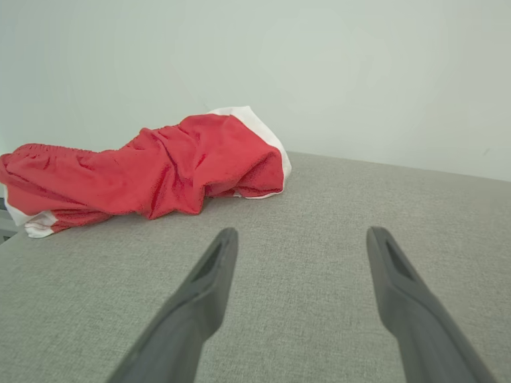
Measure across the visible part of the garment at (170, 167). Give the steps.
Actual size ≈ 26.1 cm
Edges: (5, 198), (284, 147)
Size in the image = √((284 − 5)² + (198 − 147)²) = 284 px
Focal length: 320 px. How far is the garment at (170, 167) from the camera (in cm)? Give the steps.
Distance from the camera = focal length × actual size / size in the image = 320 × 26.1 / 284 = 29.4 cm
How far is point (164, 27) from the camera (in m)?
0.594
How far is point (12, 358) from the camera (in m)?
0.192
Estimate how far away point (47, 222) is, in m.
0.294
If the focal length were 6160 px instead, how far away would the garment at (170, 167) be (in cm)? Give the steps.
Distance from the camera = focal length × actual size / size in the image = 6160 × 26.1 / 284 = 566.1 cm
